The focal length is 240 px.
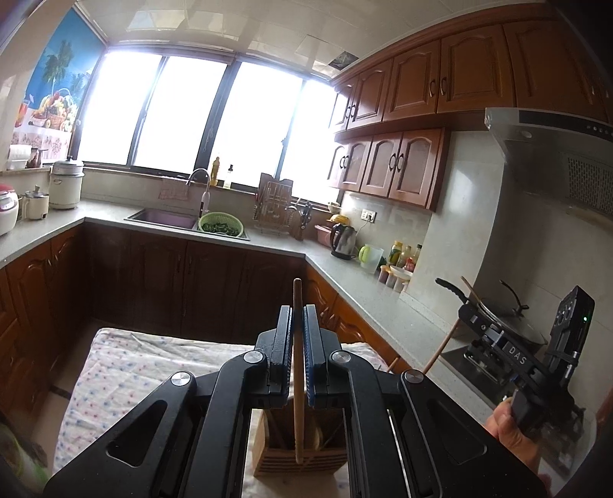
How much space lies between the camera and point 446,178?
0.91 meters

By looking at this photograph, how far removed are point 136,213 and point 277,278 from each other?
1063 millimetres

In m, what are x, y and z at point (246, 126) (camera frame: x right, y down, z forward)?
(-0.419, -1.085, 1.833)

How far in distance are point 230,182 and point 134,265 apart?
0.99 m

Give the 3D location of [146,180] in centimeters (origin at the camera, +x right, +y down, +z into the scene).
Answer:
(-115.7, -55.5, 152.4)

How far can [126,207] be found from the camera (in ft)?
4.61

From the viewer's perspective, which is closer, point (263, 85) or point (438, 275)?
point (438, 275)

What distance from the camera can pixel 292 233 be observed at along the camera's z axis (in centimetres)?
184.1

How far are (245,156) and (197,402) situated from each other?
2.08 meters

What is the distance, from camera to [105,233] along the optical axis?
41.45 inches

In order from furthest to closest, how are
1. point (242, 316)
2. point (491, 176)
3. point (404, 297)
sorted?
point (242, 316) > point (404, 297) > point (491, 176)

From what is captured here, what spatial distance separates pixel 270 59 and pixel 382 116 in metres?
1.28

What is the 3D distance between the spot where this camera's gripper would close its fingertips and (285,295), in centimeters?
141.7

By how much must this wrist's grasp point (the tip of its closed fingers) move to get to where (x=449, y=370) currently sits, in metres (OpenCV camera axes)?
(0.473, 0.330, 0.412)

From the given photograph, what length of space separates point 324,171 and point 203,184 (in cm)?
105.7

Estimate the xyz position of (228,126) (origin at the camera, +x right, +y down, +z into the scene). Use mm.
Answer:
(-570, -1073, 1785)

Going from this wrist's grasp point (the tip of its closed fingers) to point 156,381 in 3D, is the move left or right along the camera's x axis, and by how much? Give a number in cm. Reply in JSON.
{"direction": "left", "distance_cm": 28.3}

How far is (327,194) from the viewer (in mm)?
2207

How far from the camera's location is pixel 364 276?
133.0 cm

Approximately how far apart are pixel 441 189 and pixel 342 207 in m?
1.32

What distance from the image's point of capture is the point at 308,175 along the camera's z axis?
6.968 feet

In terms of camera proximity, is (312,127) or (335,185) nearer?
(335,185)

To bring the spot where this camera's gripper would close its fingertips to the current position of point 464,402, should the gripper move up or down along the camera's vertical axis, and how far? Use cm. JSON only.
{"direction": "down", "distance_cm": 36.1}

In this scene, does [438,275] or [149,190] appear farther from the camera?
[149,190]

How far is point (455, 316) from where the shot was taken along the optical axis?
780mm

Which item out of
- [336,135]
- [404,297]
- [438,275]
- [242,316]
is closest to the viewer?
[438,275]

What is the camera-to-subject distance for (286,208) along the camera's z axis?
1.76m
